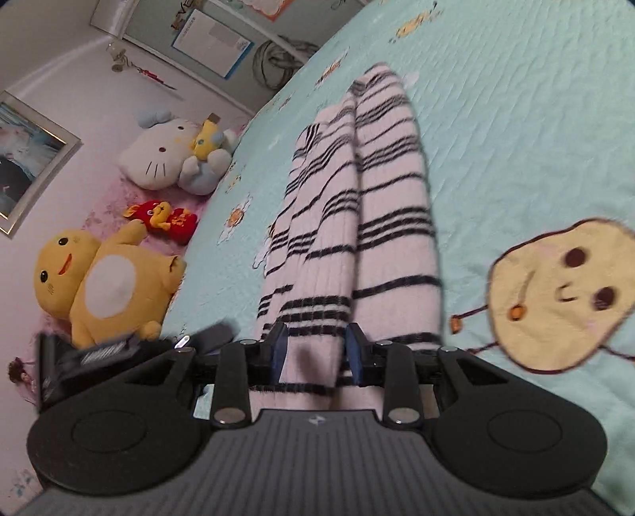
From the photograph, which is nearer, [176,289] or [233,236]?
[233,236]

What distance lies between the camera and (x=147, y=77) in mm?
1745

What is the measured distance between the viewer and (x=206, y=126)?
132.3 centimetres

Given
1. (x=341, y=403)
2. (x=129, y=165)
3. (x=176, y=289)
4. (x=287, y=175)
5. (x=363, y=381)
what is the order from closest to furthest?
(x=363, y=381) < (x=341, y=403) < (x=287, y=175) < (x=176, y=289) < (x=129, y=165)

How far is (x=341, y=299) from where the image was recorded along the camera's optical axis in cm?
17.6

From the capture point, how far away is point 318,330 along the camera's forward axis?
17.3 centimetres

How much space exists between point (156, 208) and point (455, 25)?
1.320m

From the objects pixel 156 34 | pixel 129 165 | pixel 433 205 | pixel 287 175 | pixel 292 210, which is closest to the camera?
pixel 433 205

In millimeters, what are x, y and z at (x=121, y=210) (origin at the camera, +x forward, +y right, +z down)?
(1219, -979, -245)

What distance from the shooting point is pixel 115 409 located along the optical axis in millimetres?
47

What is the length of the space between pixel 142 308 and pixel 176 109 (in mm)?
1743

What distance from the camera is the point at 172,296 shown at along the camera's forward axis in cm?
95.4

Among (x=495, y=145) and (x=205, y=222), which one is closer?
(x=495, y=145)

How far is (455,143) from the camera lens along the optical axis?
0.208 meters

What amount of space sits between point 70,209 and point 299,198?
156.8 cm

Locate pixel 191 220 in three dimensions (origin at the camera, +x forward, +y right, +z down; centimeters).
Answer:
(127.6, -59.0, -18.2)

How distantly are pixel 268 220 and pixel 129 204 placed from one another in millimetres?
1182

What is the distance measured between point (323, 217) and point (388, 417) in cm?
19.4

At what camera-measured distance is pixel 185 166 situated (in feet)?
4.241

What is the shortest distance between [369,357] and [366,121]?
0.280m

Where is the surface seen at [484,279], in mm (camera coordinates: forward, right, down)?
(143, 91, 11)

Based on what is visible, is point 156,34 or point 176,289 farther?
point 156,34

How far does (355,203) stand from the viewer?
0.216 meters
